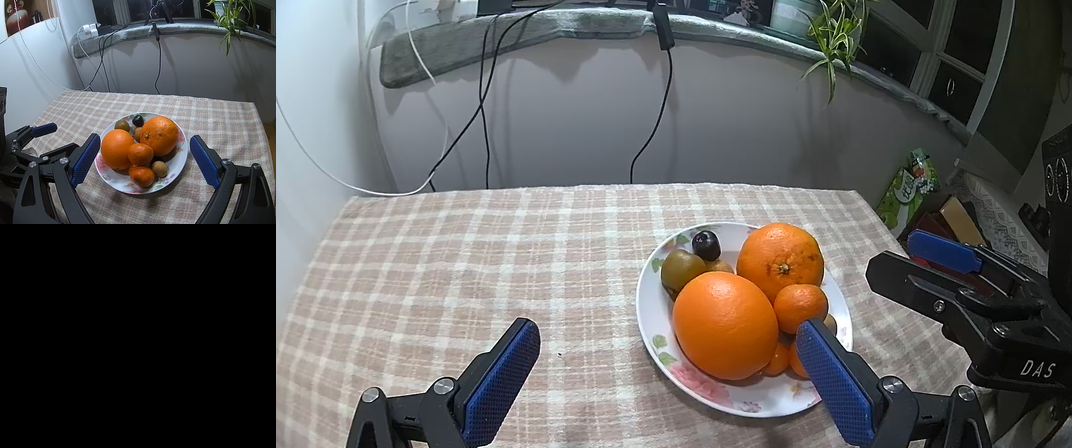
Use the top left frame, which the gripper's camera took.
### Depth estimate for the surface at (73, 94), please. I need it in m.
0.492 metres.

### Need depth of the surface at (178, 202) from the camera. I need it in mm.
152 millimetres.

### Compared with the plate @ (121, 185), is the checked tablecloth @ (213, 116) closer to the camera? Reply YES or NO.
NO.

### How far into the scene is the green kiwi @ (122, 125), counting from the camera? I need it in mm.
248 millimetres.

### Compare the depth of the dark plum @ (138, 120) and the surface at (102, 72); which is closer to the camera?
The dark plum @ (138, 120).

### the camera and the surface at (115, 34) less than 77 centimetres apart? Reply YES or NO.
YES.

